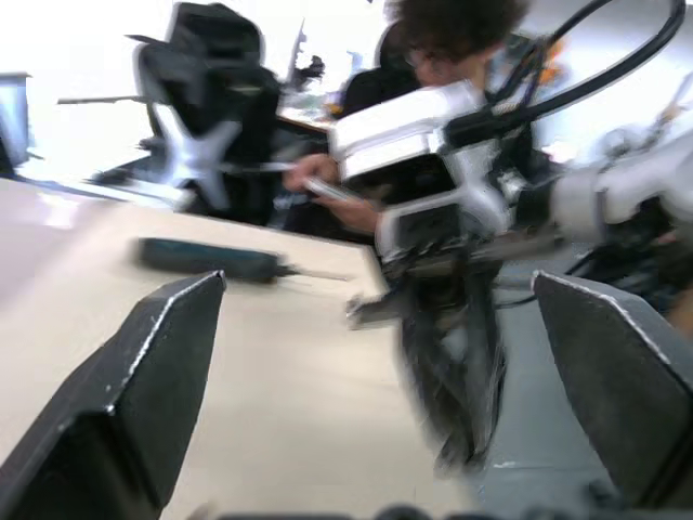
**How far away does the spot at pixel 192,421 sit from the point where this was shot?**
7.8 centimetres

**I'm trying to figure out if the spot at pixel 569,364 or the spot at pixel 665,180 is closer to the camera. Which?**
the spot at pixel 569,364

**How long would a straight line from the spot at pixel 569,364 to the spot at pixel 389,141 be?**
11.6 centimetres

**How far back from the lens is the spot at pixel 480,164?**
21.6 centimetres

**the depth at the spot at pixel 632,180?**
28.1 centimetres

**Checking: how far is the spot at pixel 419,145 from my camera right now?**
16.8 centimetres

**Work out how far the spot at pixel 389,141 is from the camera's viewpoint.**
17.4 centimetres

